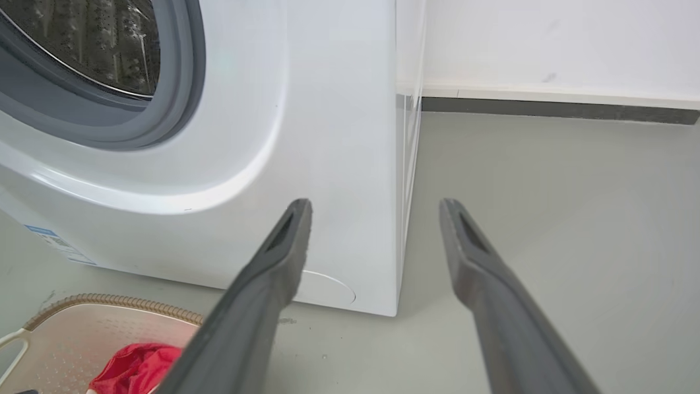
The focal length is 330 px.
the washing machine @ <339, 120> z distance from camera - 23.0cm
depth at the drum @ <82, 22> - 53.3cm
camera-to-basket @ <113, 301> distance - 40.7cm
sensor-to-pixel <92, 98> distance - 38.7cm
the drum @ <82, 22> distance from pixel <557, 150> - 96.4cm
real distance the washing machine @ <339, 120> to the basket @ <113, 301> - 38.2cm
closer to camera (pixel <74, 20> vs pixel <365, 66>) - pixel <365, 66>
